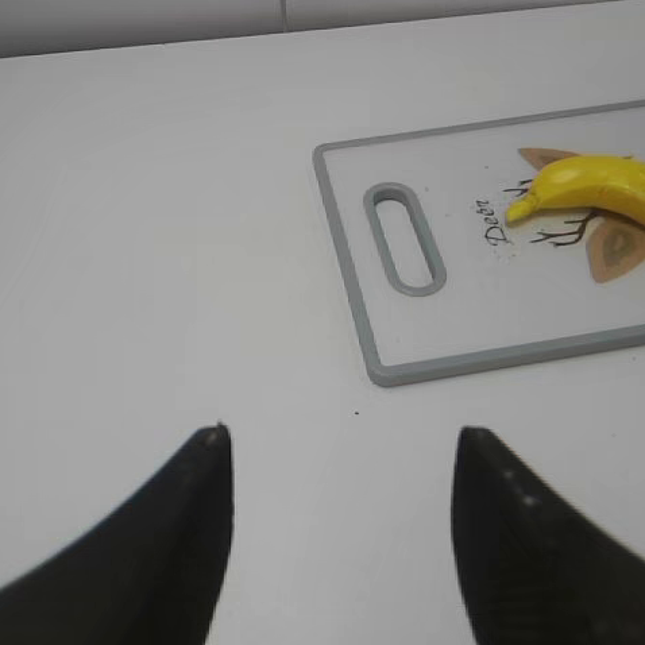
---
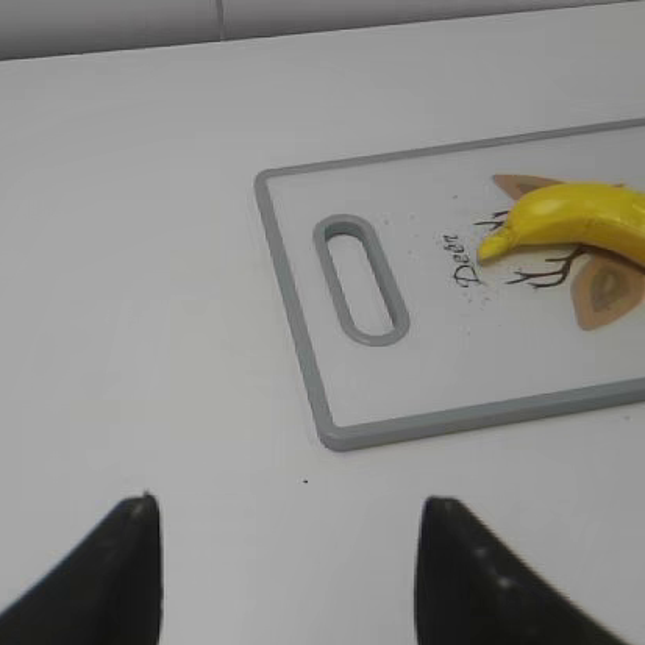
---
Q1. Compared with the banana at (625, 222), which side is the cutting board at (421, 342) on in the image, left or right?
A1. left

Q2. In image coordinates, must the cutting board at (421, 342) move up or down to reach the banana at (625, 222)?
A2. up

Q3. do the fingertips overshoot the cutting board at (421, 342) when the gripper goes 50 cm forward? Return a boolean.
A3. true

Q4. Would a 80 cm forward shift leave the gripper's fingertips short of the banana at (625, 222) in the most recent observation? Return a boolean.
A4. false

